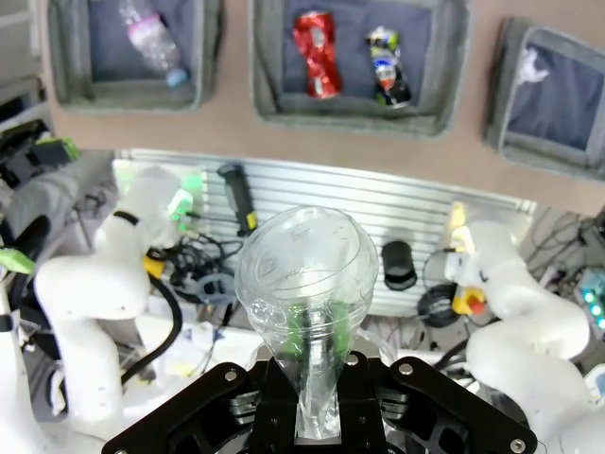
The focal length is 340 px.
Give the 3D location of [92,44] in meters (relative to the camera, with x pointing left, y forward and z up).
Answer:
(0.367, 0.465, 0.337)

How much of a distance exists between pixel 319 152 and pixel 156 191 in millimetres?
395

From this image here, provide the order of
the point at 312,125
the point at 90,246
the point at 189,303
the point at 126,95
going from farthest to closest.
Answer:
the point at 90,246 > the point at 189,303 > the point at 126,95 > the point at 312,125

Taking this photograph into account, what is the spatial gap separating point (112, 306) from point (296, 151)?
0.41 m

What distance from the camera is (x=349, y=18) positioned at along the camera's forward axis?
429mm

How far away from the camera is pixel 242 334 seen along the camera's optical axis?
0.98m

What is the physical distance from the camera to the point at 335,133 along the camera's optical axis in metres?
0.55

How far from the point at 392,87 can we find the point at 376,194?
353 mm

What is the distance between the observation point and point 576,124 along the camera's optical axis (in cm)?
45.9

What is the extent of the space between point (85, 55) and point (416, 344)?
1.16m

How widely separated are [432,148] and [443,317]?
0.61 meters

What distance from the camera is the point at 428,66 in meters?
0.45

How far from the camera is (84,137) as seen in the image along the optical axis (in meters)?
0.59

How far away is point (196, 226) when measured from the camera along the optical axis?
847 mm

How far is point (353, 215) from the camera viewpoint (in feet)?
2.67

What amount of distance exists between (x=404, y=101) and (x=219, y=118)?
0.30m

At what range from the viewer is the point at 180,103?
19.41 inches

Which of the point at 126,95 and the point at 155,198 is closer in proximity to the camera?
the point at 126,95

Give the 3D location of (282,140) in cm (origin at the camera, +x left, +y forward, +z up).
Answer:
(3.0, 56.7, 16.1)

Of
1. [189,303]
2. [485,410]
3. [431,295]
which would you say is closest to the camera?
[485,410]

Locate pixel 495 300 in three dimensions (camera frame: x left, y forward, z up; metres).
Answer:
(-0.392, 0.612, -0.128)

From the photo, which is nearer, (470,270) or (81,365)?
(81,365)

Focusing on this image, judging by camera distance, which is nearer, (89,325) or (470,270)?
(89,325)
